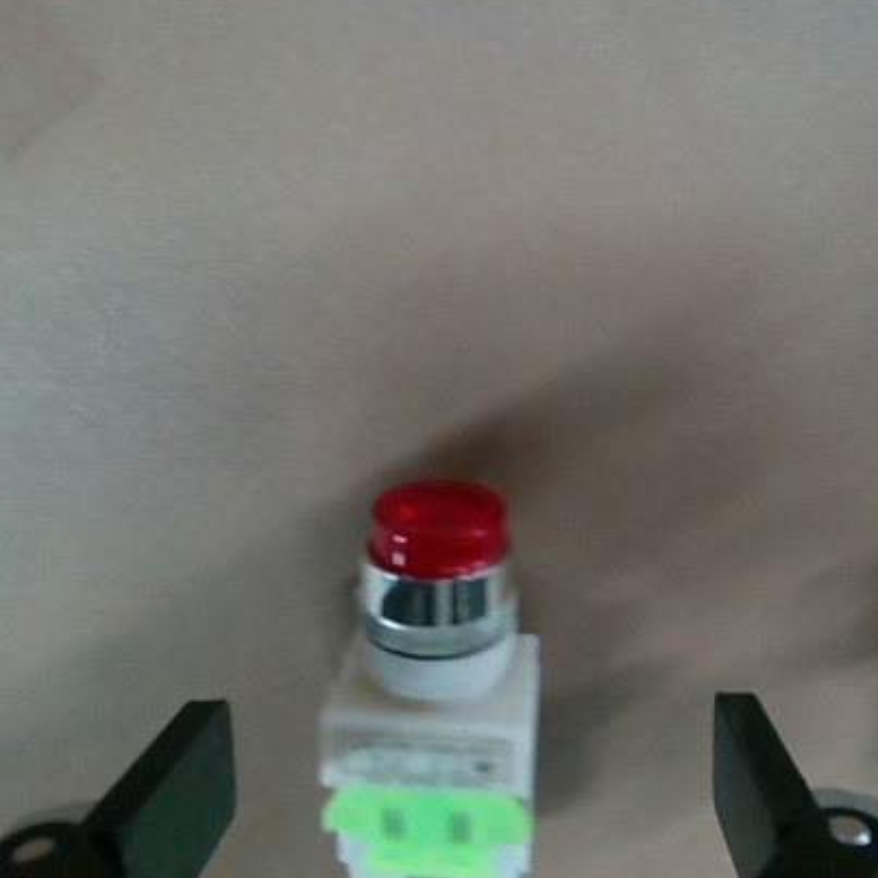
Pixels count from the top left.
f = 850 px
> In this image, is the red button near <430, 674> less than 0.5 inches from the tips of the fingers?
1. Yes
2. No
2
